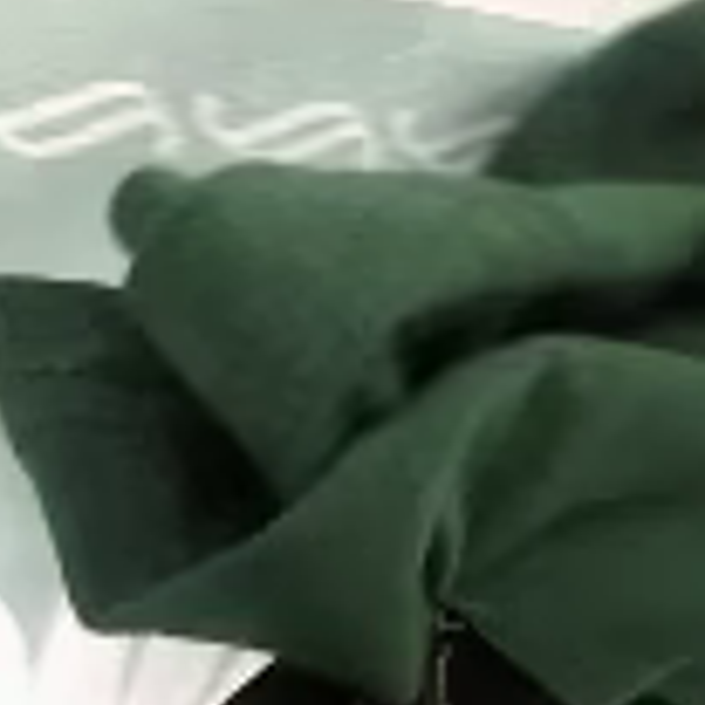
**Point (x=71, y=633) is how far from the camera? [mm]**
212 mm

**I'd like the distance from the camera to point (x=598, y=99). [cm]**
23.9 cm

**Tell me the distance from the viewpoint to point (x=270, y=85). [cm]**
21.0 cm

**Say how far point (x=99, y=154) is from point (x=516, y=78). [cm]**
7.5 cm

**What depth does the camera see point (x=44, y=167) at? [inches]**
7.5 in

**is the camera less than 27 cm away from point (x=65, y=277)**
yes

